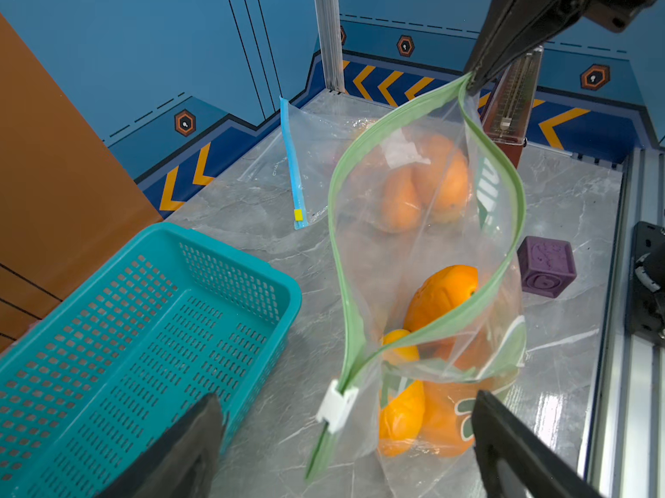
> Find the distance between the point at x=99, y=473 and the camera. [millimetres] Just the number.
348
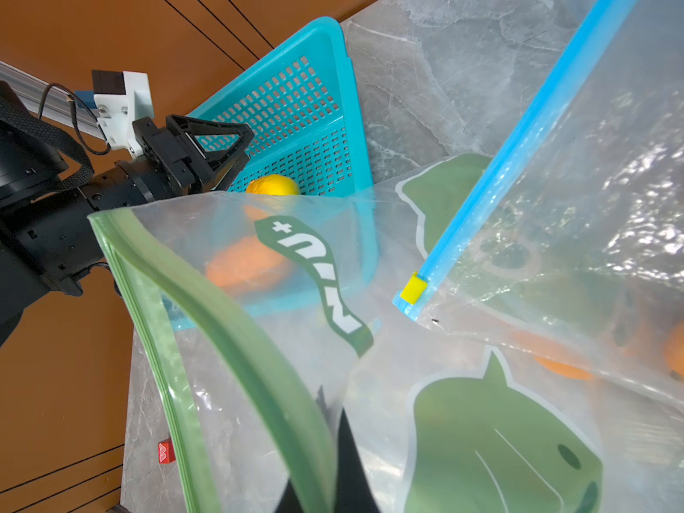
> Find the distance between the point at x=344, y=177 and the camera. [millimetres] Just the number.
366
